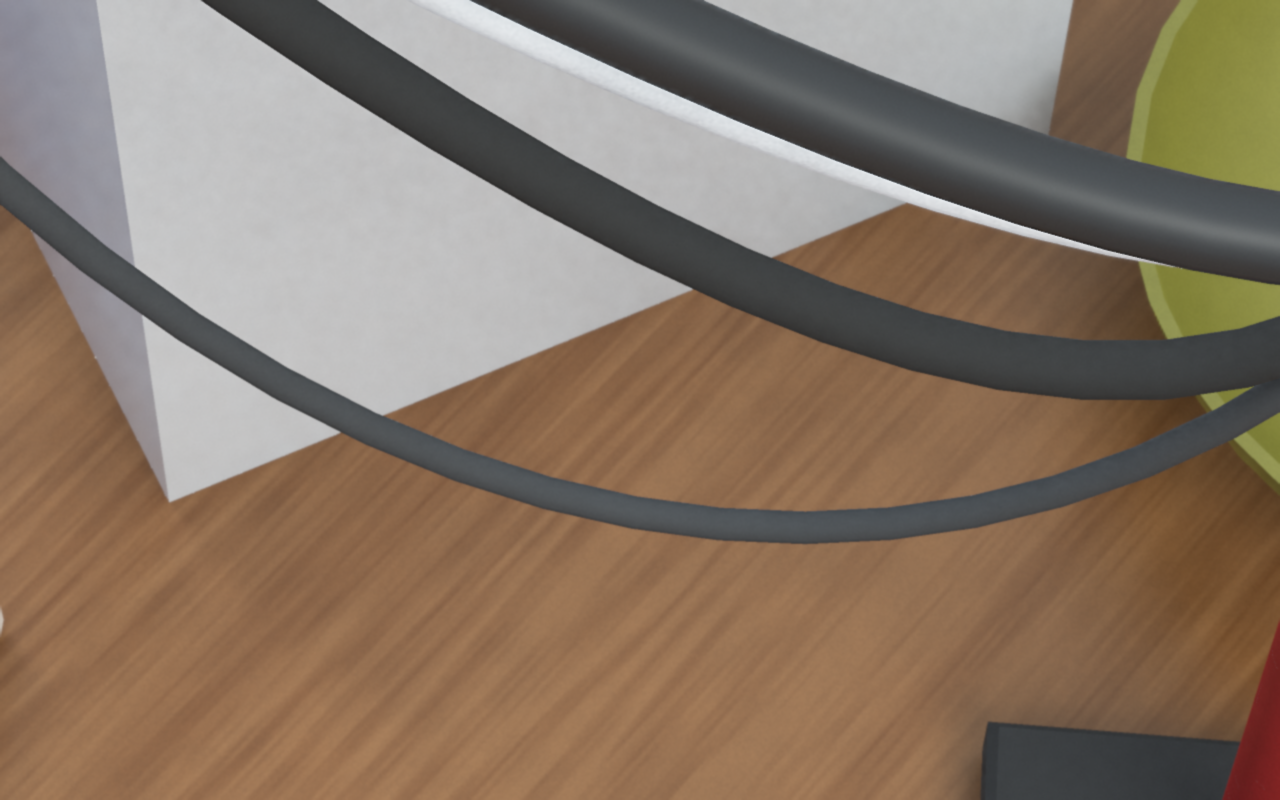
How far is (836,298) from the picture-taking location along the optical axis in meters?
0.600

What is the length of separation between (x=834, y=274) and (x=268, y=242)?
0.141 metres

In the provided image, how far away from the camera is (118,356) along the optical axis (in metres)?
0.807

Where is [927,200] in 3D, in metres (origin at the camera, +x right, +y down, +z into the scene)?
(0.040, -0.028, 0.572)

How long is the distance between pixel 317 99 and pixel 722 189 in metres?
0.116

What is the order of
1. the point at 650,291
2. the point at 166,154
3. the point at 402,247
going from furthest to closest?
the point at 650,291, the point at 402,247, the point at 166,154

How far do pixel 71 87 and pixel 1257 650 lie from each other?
25.5 centimetres

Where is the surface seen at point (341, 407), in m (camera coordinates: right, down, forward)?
(-0.046, 0.001, 0.635)

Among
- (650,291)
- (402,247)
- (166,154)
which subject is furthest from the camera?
(650,291)

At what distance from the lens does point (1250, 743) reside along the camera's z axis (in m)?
0.700

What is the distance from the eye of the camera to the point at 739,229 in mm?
837

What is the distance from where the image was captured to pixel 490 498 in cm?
82.1

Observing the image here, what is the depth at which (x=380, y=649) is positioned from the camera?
31.57 inches

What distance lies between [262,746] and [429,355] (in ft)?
0.283

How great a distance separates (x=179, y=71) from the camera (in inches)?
27.82

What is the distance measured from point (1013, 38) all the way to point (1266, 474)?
10.9cm

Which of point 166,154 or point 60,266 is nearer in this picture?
point 166,154

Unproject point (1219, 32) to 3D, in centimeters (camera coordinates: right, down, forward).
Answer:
(11.8, -7.5, 84.4)

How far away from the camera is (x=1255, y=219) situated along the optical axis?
1.878ft

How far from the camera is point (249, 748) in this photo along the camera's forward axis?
79.0 centimetres

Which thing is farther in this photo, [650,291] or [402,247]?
[650,291]

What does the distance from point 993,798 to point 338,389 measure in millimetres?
153
